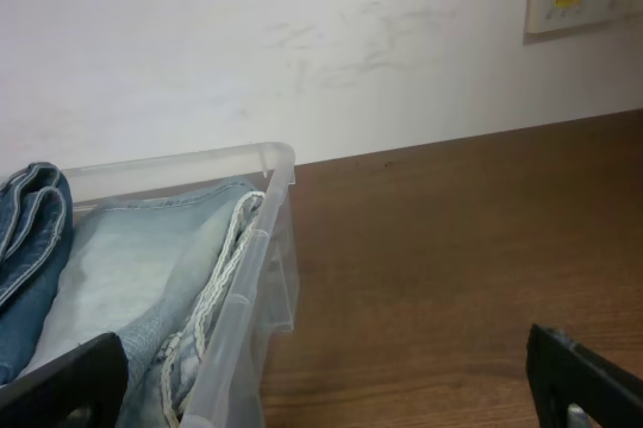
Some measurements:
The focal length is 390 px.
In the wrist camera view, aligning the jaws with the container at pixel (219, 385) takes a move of three centimetres left and four centimetres down.
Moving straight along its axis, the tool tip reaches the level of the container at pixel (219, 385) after three centimetres.
